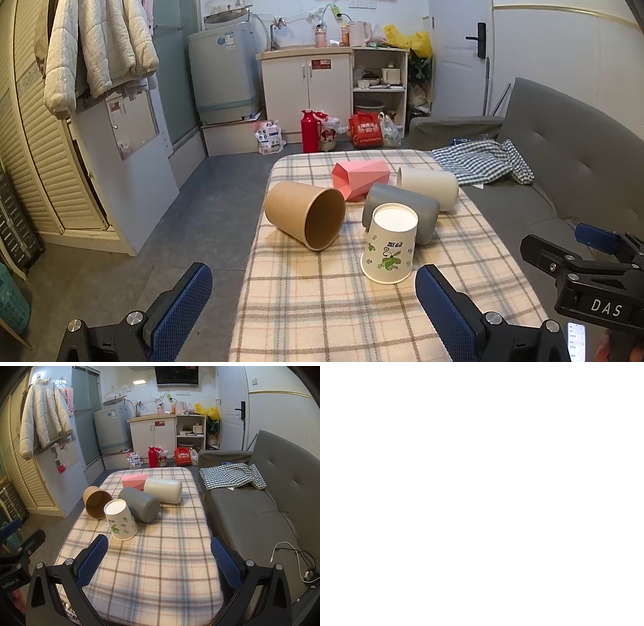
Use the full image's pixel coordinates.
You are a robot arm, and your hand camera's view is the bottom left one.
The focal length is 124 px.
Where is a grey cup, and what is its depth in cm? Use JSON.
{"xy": [140, 504], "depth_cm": 29.2}
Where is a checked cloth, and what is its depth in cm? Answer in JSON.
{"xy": [232, 475], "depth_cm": 81.5}
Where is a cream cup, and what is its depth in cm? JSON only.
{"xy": [163, 490], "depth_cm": 34.2}
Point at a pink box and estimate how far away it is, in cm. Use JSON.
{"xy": [134, 480], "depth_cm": 41.0}
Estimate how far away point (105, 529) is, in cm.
31.0
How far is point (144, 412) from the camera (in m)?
1.831
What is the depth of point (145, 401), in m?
1.693
